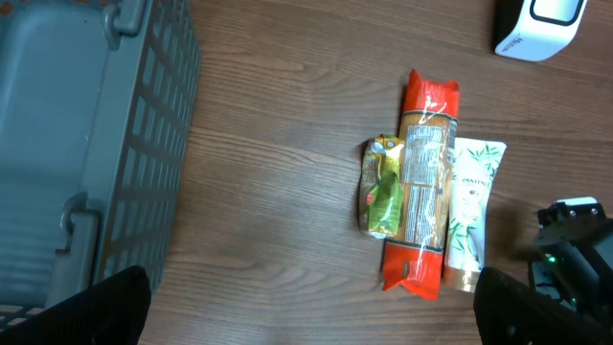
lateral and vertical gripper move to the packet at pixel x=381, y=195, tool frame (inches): right by 4; down by 5
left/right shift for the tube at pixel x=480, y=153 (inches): right by 10
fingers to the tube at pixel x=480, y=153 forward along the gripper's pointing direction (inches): 13
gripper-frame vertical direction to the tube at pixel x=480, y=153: down
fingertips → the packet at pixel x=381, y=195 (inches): 12
